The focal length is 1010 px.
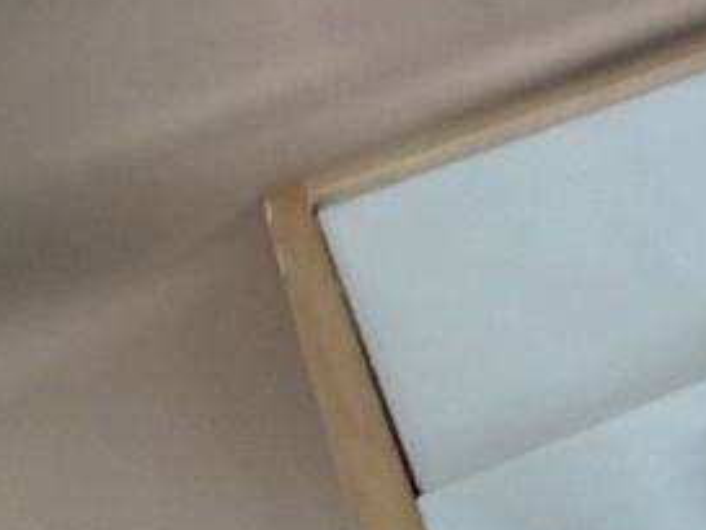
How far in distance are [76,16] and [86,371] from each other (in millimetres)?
106

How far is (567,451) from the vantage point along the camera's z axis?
0.645 ft

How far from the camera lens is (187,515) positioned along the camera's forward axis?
13.25 inches

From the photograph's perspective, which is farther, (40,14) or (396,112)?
(396,112)

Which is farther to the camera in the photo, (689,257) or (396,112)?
(396,112)

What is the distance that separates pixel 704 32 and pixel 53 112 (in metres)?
0.18

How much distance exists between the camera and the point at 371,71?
25.6 cm

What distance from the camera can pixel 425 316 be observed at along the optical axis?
0.785 ft

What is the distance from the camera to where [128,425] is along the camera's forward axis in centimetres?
30.8

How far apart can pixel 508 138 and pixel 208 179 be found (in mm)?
82

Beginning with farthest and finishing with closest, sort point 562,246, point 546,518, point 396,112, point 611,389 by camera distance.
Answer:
point 396,112
point 562,246
point 611,389
point 546,518

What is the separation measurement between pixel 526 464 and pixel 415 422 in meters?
0.03

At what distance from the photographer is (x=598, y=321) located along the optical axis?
0.739 ft

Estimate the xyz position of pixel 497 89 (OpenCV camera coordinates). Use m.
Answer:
(0.040, -0.048, 0.269)

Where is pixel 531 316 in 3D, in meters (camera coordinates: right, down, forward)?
(0.042, 0.012, 0.232)

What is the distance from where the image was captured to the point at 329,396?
0.22 meters

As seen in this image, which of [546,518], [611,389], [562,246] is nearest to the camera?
[546,518]

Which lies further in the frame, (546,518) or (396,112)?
(396,112)

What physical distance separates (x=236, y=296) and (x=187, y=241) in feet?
0.08

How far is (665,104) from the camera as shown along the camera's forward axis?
268 mm

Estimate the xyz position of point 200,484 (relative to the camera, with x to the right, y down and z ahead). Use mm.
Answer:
(-47, 69, 329)

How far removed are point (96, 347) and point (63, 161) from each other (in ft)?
0.20

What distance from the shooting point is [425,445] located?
0.699 feet
